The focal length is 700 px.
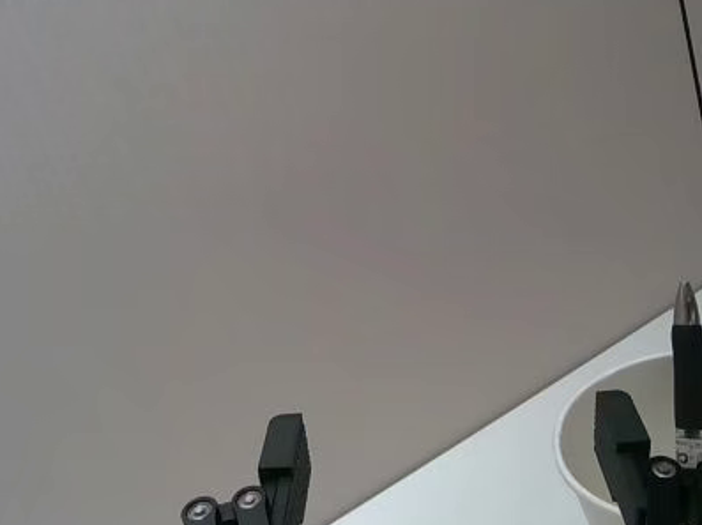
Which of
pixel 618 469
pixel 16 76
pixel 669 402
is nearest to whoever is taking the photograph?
pixel 618 469

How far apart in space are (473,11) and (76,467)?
12.10 inches

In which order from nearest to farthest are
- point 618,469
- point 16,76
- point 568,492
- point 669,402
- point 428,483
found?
point 618,469
point 669,402
point 16,76
point 568,492
point 428,483

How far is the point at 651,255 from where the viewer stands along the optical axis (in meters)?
0.468

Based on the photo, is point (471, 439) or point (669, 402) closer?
point (669, 402)

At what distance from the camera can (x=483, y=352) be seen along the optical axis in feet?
1.402

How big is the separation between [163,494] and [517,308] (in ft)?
0.729

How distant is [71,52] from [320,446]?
236 millimetres

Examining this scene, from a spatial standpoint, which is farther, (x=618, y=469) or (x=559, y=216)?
(x=559, y=216)

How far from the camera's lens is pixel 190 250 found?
34.7 centimetres

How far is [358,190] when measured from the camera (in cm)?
37.3

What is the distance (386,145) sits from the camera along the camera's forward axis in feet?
1.227

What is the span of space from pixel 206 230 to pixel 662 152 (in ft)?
1.009

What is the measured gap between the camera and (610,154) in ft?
1.432

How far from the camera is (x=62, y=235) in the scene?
32.5 centimetres

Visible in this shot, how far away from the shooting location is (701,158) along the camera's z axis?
0.470m

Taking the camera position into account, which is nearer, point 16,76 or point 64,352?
point 16,76

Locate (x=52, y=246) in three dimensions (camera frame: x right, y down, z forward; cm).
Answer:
(-13.2, -0.8, 32.4)

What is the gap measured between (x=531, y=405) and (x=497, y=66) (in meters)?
0.211

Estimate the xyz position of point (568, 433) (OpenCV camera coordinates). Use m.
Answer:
(0.076, 0.059, 0.242)

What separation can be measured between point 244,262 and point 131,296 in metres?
0.055

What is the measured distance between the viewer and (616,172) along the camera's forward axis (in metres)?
0.440

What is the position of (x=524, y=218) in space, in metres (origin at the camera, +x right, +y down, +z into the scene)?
(0.106, -0.027, 0.419)
